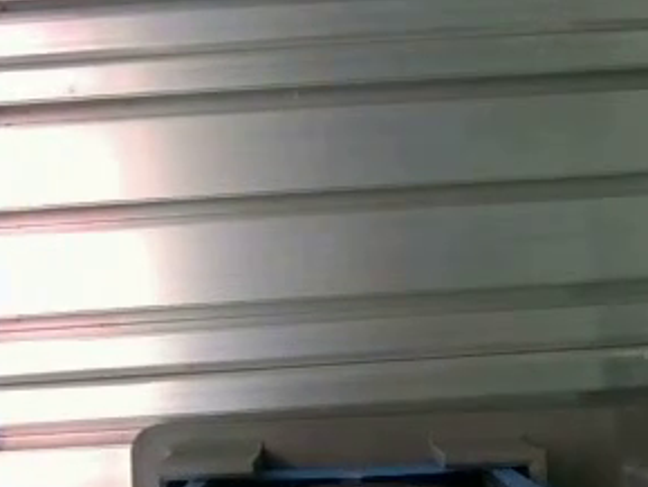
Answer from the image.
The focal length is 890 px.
the surface at x=265, y=420 camera depth ... 31.8 centimetres.
the surface at x=373, y=75 depth ... 33.6 centimetres.
point-to-point distance the surface at x=236, y=335–the surface at x=557, y=10 ... 17.1 centimetres.
depth at the surface at x=353, y=86 ... 33.7 centimetres.
the surface at x=557, y=10 camera range ... 33.9 centimetres.
